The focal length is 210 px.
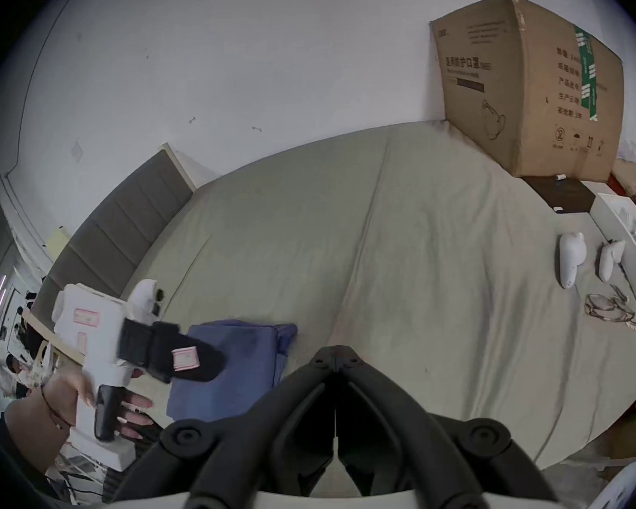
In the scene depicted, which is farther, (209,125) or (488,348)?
(209,125)

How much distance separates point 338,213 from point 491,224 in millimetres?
331

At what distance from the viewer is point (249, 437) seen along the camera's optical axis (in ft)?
0.144

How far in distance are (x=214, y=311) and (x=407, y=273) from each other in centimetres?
38.0

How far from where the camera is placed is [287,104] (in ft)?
2.831

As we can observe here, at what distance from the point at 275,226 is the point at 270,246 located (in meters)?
0.075

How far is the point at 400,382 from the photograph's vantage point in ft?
0.719

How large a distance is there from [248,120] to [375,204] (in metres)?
0.883

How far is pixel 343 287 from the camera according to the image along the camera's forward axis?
34.4 centimetres

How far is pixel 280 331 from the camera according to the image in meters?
0.306

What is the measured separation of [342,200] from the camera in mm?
515

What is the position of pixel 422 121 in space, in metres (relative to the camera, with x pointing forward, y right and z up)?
(0.803, 0.477, 0.631)

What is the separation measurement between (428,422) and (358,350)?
0.236 metres

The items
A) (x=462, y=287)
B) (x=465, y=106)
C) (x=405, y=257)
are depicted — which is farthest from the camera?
(x=465, y=106)

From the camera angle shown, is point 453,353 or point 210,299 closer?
point 453,353

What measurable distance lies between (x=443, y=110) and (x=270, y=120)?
0.849 m

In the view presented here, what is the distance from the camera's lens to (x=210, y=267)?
0.525m

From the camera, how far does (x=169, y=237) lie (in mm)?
826

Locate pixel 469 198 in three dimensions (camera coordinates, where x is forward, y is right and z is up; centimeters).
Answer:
(38.3, 32.8, 12.6)

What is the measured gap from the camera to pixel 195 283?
1.651 ft

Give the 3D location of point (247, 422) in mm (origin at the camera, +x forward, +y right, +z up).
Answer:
(51, -23, -52)

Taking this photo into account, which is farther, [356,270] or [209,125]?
[209,125]

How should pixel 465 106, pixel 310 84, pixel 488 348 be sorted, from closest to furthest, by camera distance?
pixel 488 348 → pixel 465 106 → pixel 310 84
